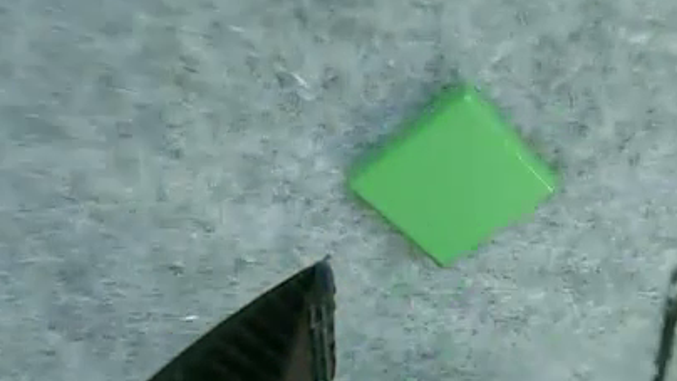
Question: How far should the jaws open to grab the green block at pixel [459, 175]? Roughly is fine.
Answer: Roughly 3cm

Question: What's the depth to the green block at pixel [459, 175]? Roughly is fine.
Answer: Roughly 17cm

